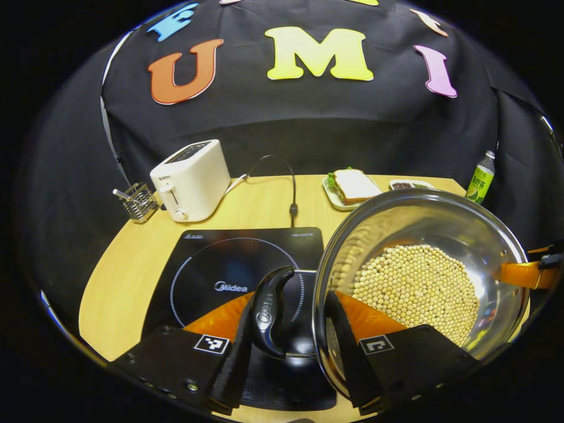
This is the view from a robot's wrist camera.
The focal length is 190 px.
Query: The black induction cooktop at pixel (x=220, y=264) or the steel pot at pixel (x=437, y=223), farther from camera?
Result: black induction cooktop
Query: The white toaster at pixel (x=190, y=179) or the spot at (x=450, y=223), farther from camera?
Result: white toaster at pixel (x=190, y=179)
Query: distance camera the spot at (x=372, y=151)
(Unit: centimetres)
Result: 58.6
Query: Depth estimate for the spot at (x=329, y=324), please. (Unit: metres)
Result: 0.098
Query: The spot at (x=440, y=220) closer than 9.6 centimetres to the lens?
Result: no
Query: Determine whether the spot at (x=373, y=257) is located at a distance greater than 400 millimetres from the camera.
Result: no
